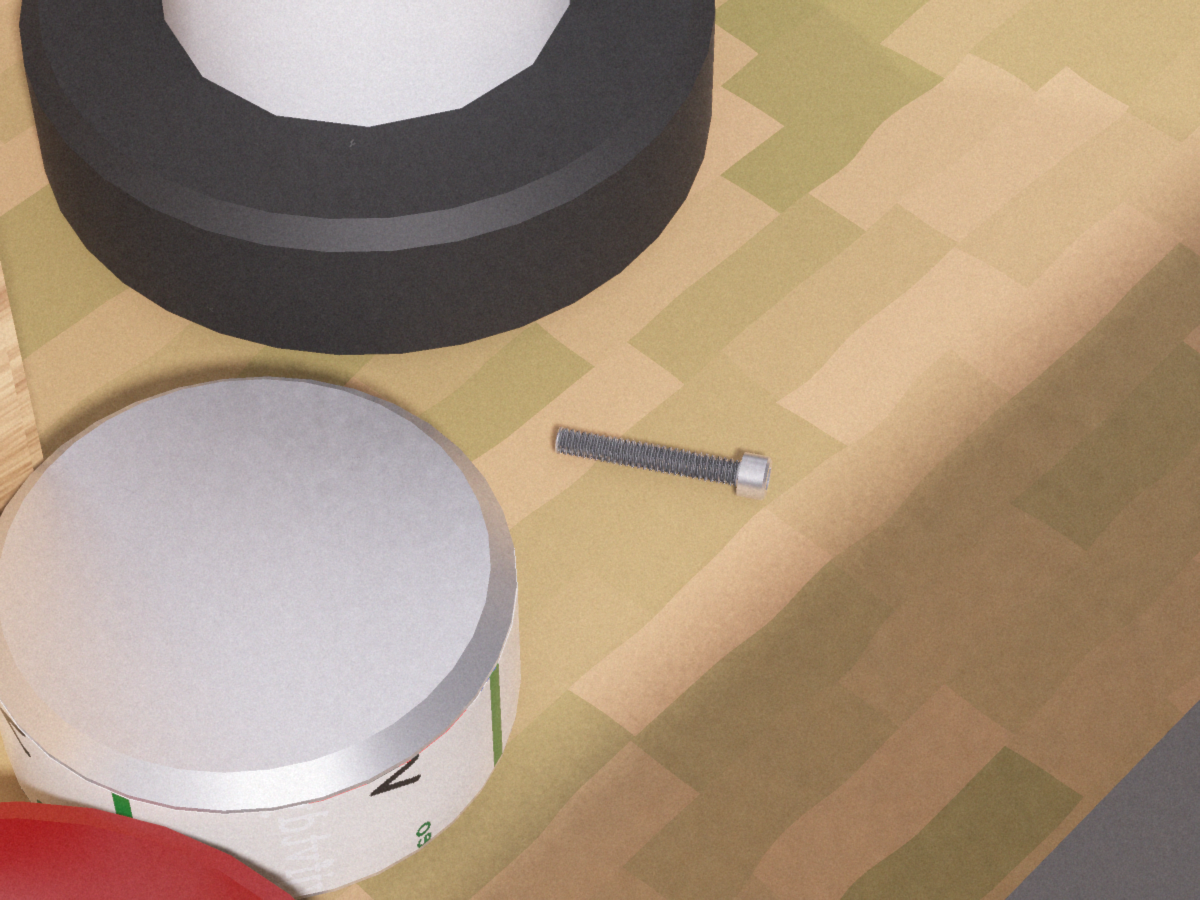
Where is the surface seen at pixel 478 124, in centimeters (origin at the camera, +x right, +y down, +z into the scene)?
(-2.1, -5.7, 55.6)

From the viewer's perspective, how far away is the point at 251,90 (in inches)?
21.94

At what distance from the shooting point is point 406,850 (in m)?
0.49

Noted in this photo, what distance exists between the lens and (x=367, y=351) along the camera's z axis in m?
0.56

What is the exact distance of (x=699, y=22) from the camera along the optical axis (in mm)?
575

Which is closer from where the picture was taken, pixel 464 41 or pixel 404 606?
pixel 404 606

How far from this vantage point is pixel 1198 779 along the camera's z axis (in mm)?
315

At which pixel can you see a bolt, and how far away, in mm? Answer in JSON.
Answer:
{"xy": [671, 461], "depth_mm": 547}

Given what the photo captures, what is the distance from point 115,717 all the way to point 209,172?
4.50 inches

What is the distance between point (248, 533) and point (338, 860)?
0.176 feet

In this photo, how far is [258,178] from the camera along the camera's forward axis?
548 millimetres

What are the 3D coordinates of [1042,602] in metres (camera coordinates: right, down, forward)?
(0.075, 0.026, 0.534)

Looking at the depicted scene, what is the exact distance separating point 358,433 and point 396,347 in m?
0.05

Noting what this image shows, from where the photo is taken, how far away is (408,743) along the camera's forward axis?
0.48 m

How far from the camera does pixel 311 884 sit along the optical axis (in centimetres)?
49.0

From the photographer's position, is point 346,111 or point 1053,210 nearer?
point 346,111

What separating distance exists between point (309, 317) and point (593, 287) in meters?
0.05

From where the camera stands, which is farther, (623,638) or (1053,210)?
(1053,210)
